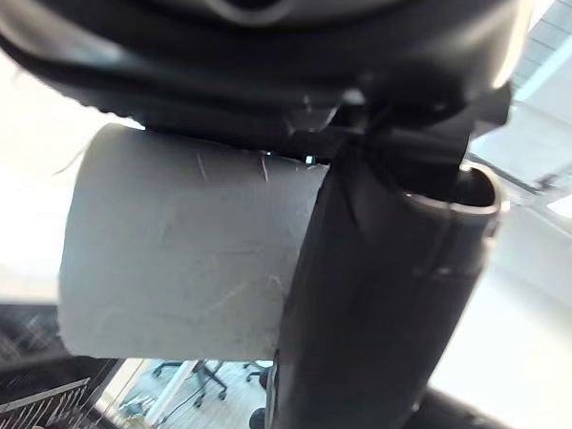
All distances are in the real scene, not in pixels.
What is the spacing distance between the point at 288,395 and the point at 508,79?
3.24 inches

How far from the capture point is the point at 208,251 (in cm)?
7.5

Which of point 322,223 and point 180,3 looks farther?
point 322,223

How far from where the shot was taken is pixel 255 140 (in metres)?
0.072

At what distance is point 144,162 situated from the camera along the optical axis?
0.243ft

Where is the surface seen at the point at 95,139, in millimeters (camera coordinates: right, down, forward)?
(-47, -19, 74)

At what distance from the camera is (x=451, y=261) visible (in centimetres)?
5.3

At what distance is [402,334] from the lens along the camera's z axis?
2.37 inches

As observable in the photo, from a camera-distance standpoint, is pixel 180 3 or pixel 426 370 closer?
pixel 180 3

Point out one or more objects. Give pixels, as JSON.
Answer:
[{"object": "cup", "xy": [177, 260]}]

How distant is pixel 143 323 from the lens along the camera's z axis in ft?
0.242

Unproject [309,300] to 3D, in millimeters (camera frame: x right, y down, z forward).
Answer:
(5, 20, 67)

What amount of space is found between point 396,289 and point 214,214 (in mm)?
47

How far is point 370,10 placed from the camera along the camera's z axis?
1.73 inches

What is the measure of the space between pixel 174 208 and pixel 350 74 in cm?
5.1

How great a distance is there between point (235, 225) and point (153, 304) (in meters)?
0.028

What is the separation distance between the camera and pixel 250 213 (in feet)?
0.253
